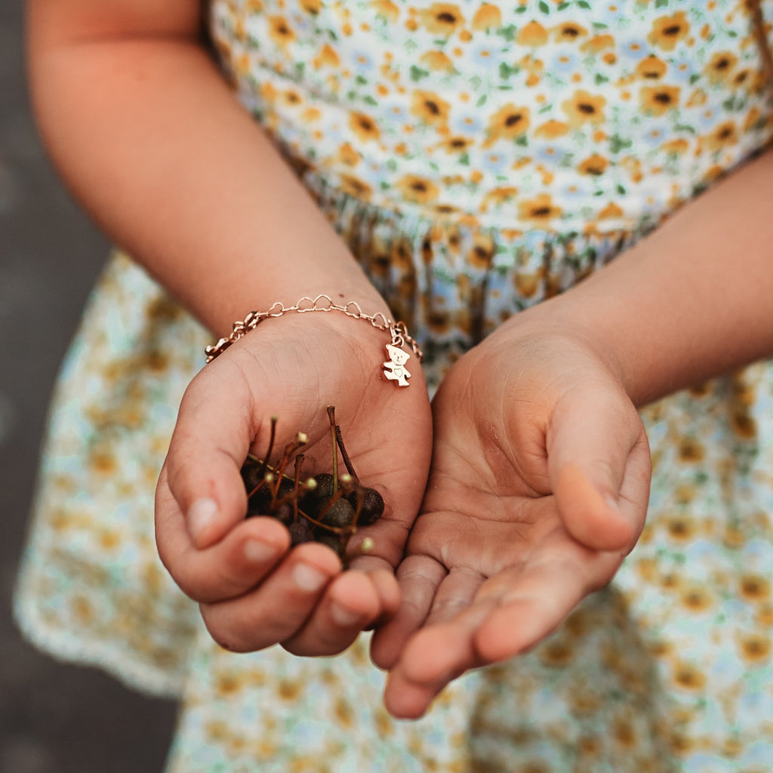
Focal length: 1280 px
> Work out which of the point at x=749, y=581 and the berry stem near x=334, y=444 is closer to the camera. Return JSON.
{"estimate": "berry stem near x=334, y=444"}
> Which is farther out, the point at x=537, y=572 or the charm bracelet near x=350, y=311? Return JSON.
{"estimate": "charm bracelet near x=350, y=311"}
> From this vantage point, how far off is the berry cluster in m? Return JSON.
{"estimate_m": 0.302}
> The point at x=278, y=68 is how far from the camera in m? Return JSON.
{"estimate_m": 0.366}
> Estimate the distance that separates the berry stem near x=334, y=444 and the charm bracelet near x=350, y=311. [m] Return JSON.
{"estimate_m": 0.041}
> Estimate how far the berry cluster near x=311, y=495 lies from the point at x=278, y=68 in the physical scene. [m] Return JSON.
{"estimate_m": 0.134}
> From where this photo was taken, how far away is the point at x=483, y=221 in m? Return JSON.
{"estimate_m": 0.358}
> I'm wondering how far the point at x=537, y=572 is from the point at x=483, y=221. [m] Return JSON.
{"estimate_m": 0.130}
